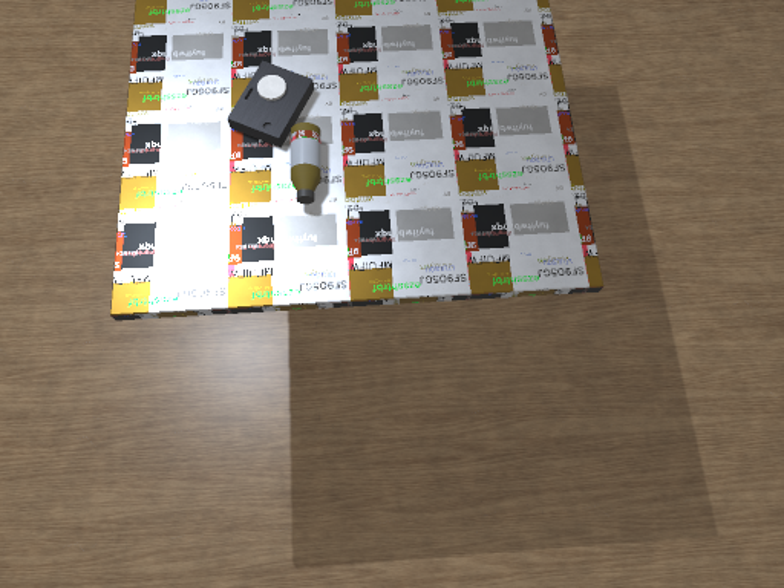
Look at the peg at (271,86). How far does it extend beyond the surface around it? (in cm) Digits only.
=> 0.6
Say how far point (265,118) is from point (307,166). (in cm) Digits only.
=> 13.6
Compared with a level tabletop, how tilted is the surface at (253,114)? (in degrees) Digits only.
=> 0
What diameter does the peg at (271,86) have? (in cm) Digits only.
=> 5.1
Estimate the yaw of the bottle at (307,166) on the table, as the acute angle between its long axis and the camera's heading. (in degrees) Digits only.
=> 5
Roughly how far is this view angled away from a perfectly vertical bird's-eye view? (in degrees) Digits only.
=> 20
